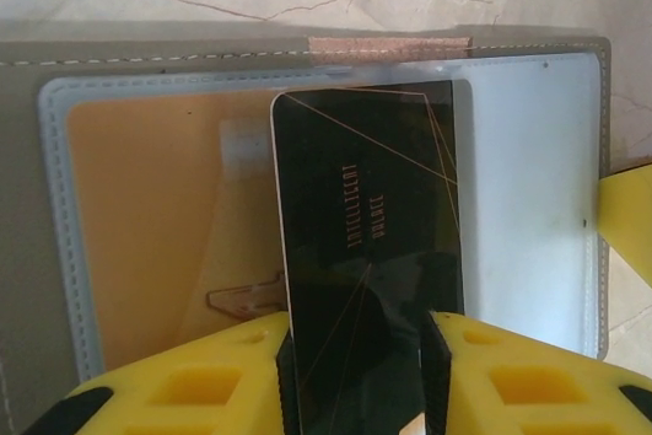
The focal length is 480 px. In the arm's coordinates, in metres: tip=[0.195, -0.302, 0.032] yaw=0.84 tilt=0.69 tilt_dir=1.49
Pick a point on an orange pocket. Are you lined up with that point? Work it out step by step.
Orange pocket: at (160, 215)
Going straight down, the gripper lands at: (365, 337)
Offset right in the picture: about -0.033 m
Offset up in the picture: about 0.025 m
Picture right, in the arm's axes = (cos(yaw), sin(yaw)) = (cos(0.84), sin(0.84)) = (0.667, 0.745)
Picture up, in the arm's axes = (-sin(yaw), cos(yaw)) = (-0.745, 0.667)
Move = offset right * picture right + offset up * picture up = -0.033 * (0.667, 0.745) + 0.025 * (-0.745, 0.667) = (-0.041, -0.008) m
Target = tip + move = (0.195, -0.302) + (-0.041, -0.008) = (0.154, -0.310) m
Length of the move = sqrt((-0.041)^2 + (-0.008)^2) = 0.042 m
Lined up (within 0.02 m)? 0.042 >= 0.02, so no
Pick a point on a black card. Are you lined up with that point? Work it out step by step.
Black card: at (366, 227)
Going straight down, the gripper lands at: (365, 337)
Offset right in the picture: about 0.001 m
Offset up in the picture: about 0.021 m
Picture right, in the arm's axes = (cos(yaw), sin(yaw)) = (cos(0.84), sin(0.84)) = (0.667, 0.745)
Picture up, in the arm's axes = (-sin(yaw), cos(yaw)) = (-0.745, 0.667)
Move = offset right * picture right + offset up * picture up = 0.001 * (0.667, 0.745) + 0.021 * (-0.745, 0.667) = (-0.015, 0.015) m
Target = tip + move = (0.195, -0.302) + (-0.015, 0.015) = (0.180, -0.287) m
Length of the move = sqrt((-0.015)^2 + 0.015^2) = 0.021 m
Lined up (within 0.02 m)? 0.021 >= 0.02, so no
